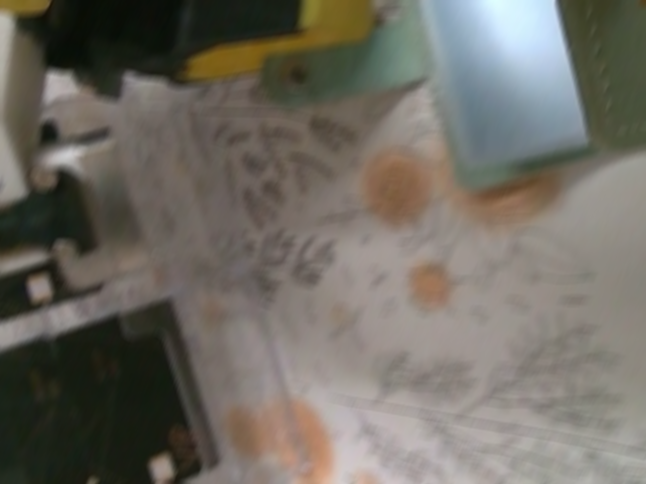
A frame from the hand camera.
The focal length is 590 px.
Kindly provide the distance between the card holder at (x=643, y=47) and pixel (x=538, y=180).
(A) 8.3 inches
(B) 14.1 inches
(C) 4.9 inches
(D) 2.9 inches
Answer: (D) 2.9 inches
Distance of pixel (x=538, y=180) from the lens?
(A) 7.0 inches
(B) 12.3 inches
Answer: (A) 7.0 inches
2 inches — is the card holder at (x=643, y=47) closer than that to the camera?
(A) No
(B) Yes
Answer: (A) No
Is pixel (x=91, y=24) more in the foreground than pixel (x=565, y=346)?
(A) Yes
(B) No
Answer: (A) Yes
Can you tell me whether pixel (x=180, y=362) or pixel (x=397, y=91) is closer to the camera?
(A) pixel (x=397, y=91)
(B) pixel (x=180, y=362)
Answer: (A) pixel (x=397, y=91)
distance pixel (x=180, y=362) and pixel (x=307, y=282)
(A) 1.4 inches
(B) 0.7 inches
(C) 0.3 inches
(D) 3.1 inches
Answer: (D) 3.1 inches
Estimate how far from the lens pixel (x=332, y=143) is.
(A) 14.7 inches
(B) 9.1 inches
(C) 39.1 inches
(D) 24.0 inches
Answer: (B) 9.1 inches
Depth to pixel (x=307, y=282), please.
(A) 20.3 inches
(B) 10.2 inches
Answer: (B) 10.2 inches
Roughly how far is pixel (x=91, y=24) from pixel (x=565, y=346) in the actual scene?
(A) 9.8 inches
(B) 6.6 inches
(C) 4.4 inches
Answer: (B) 6.6 inches
